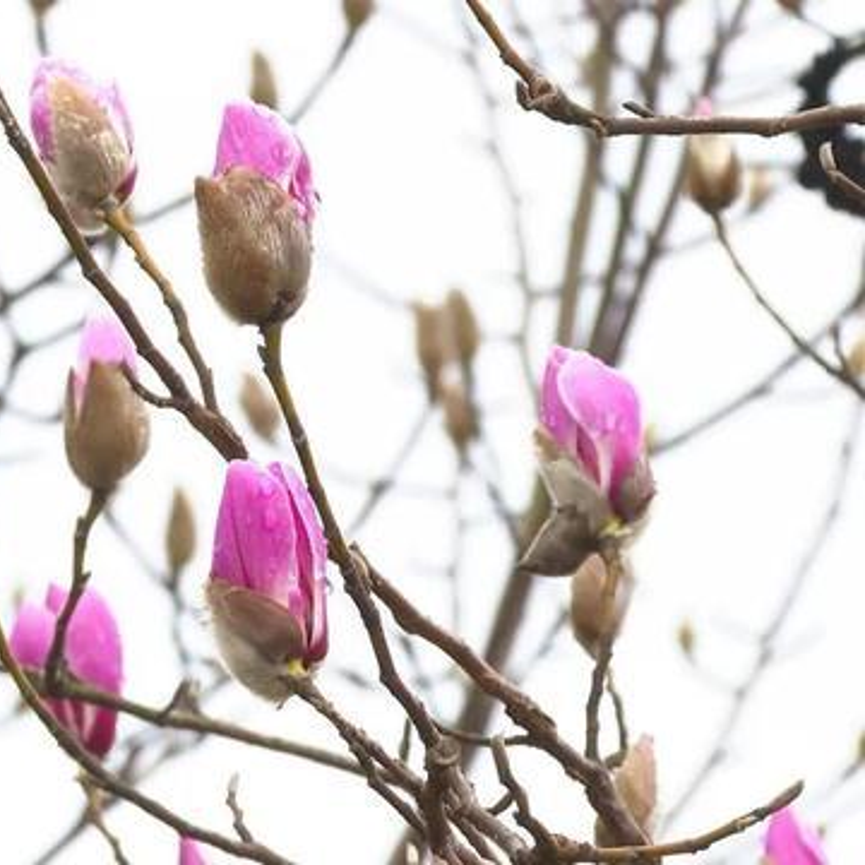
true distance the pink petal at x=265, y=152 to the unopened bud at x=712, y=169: 276 millimetres
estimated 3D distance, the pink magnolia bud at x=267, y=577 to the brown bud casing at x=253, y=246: 60 millimetres
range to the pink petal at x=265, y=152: 668 millimetres
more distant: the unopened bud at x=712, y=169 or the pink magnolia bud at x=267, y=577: the unopened bud
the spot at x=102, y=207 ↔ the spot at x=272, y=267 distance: 71 millimetres
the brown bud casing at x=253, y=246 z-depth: 661 millimetres
